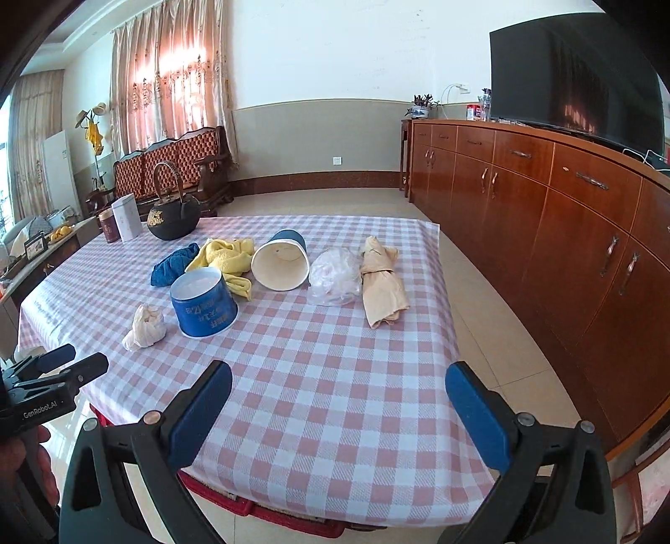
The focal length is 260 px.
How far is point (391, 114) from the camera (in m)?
2.128
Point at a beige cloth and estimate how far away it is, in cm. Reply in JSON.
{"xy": [385, 297], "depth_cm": 27.2}
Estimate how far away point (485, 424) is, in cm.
6.8
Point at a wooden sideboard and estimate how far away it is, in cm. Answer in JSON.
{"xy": [519, 225], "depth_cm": 84.1}
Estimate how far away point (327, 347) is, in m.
0.251
